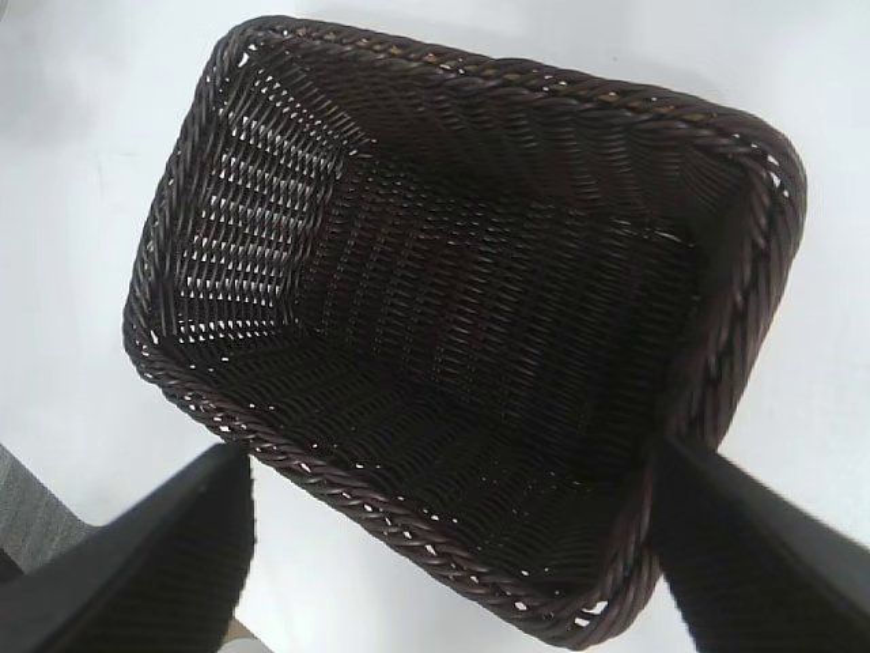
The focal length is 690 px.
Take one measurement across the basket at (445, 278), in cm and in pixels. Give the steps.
True size: about 19.2 cm
Edges: (356, 521), (539, 64)
Size in pixels = sqrt((539 - 356)^2 + (521 - 64)^2) = 492 px
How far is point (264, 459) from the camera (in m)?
0.304
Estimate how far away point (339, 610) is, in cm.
38.6
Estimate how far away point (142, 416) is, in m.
0.489
